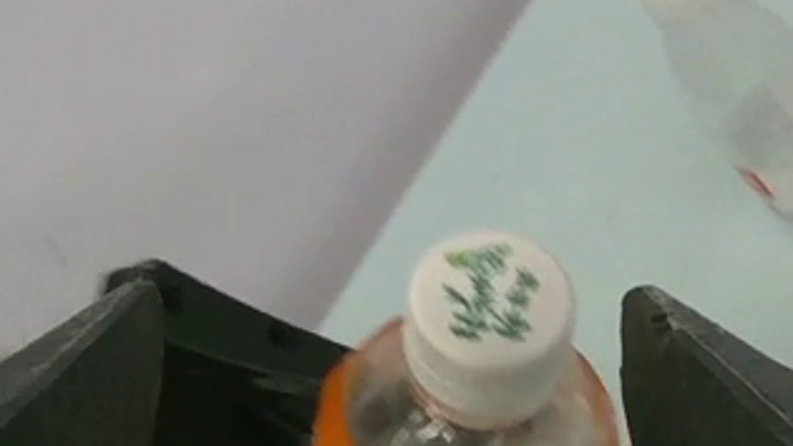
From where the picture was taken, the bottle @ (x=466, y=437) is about 19.2 cm away.
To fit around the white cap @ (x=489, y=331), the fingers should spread 3.0 cm.
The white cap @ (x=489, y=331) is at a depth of 17.5 cm.
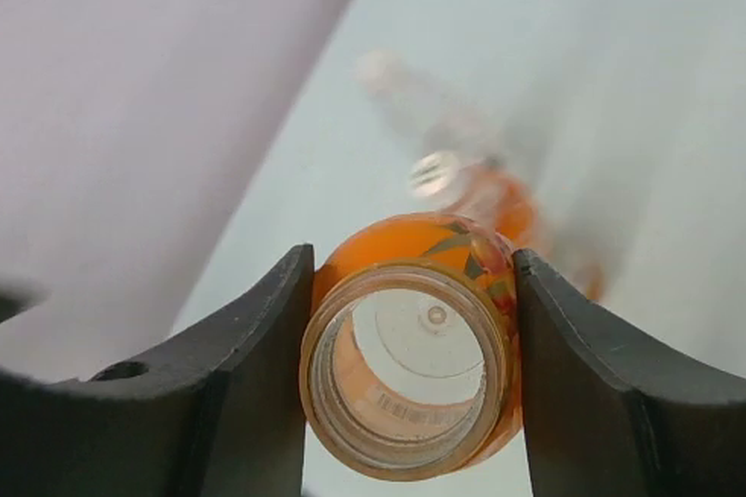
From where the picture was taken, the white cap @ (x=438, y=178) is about 34.0 cm away.
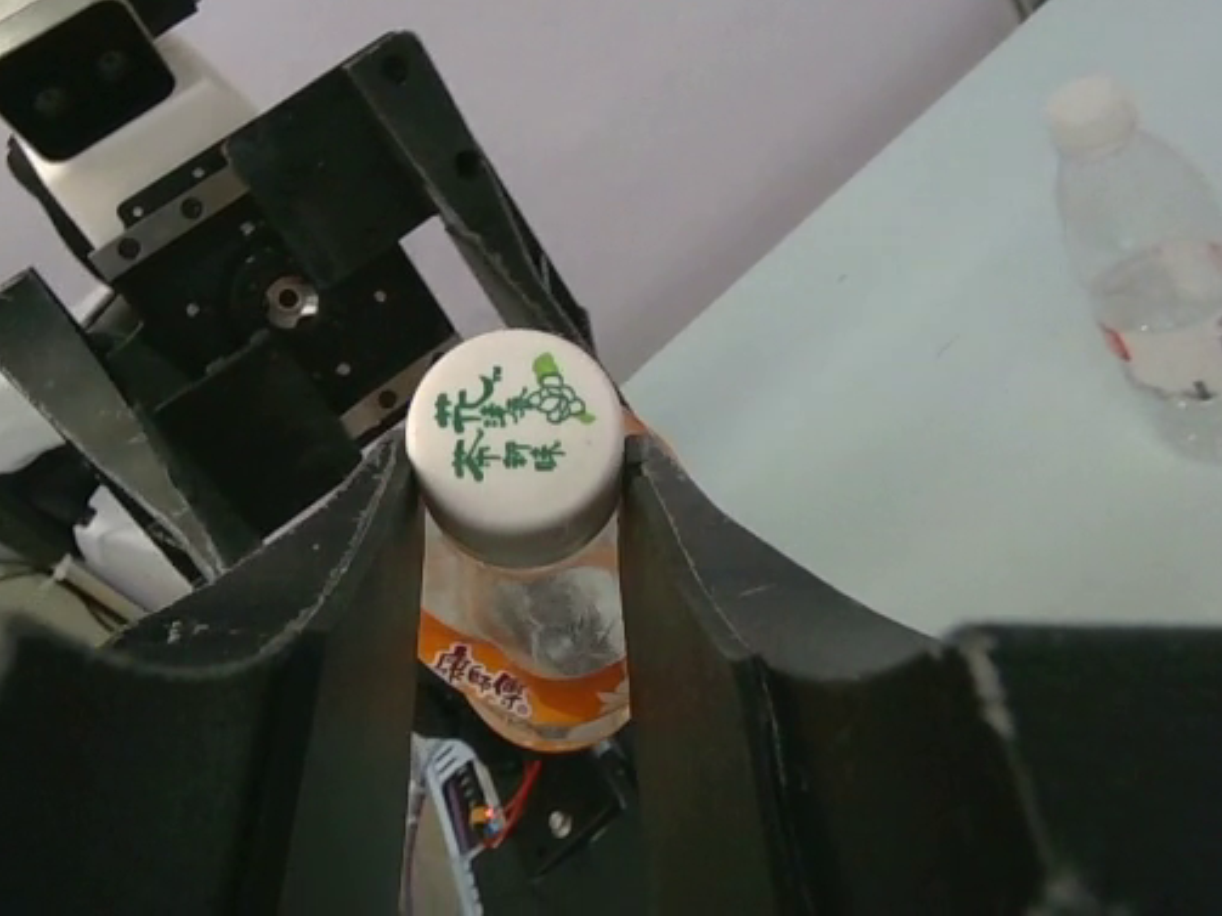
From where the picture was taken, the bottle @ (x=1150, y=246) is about 41.2 cm away.
